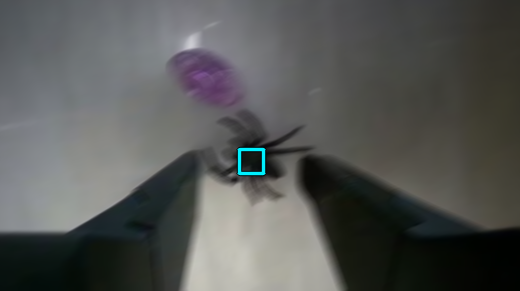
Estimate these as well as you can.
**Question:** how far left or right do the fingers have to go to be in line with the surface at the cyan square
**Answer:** My estimate is 4 mm to the left.

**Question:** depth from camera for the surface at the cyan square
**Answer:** Depth: 104 mm.

